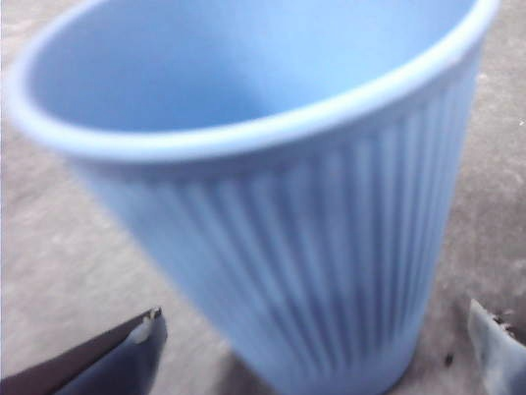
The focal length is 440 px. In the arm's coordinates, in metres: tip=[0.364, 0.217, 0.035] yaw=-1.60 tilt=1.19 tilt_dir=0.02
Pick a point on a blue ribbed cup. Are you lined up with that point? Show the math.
Blue ribbed cup: at (297, 220)
Going straight down, the gripper lands at: (328, 357)
Offset right in the image ≈ 0.004 m
Offset up in the image ≈ -0.035 m, after correcting for the viewing angle (in raw pixels, the point is above the landing spot)
Image right, in the arm's axes = (cos(yaw), sin(yaw)) = (cos(-1.60), sin(-1.60)) = (-0.029, -1.000)
Image up, in the arm's axes = (-sin(yaw), cos(yaw)) = (1.000, -0.029)
Move = offset right * image right + offset up * image up = 0.004 * (-0.029, -1.000) + (-0.035) * (1.000, -0.029) = (-0.035, -0.003) m
New position = tip + move = (0.364, 0.217) + (-0.035, -0.003) = (0.329, 0.214) m
Length of the move = sqrt((-0.035)^2 + (-0.003)^2) = 0.035 m
Lined up (within 0.02 m)? 0.035 >= 0.02, so no
